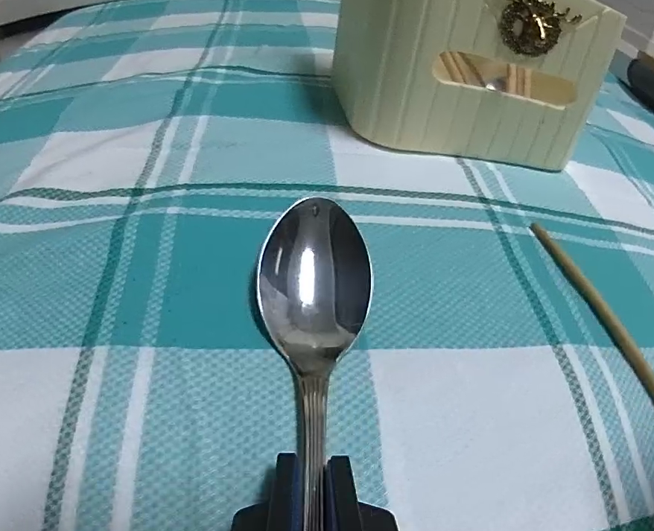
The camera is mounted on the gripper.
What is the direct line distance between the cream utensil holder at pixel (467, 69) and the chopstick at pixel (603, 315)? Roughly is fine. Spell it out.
Fourteen centimetres.
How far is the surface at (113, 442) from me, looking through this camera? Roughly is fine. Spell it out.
Twelve centimetres.
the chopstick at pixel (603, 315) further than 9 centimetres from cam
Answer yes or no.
Yes.
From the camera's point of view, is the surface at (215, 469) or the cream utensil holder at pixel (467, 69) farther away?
The cream utensil holder at pixel (467, 69).
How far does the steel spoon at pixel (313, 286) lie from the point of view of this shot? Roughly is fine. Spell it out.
Fifteen centimetres.
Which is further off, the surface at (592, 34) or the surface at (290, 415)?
The surface at (592, 34).
